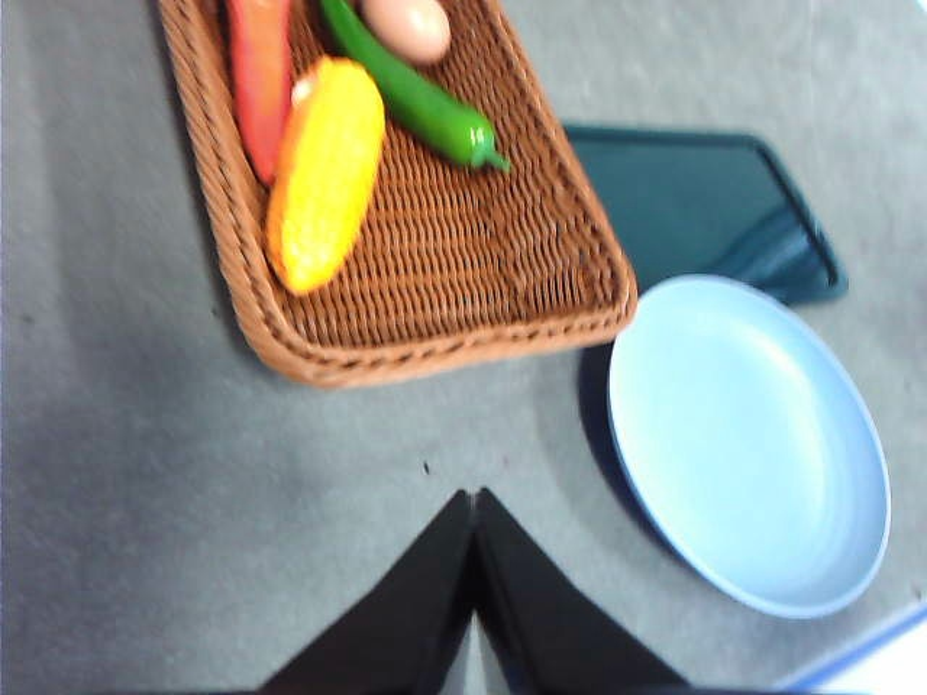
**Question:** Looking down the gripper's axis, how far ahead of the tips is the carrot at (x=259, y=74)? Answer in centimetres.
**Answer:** 25.3

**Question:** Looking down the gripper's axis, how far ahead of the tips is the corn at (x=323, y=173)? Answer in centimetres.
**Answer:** 20.6

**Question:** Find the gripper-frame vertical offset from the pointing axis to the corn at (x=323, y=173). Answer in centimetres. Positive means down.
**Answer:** -4.1

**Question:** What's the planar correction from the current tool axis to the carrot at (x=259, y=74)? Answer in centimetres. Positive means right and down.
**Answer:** -10.8, -8.4

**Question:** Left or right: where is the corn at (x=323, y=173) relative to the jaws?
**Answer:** left

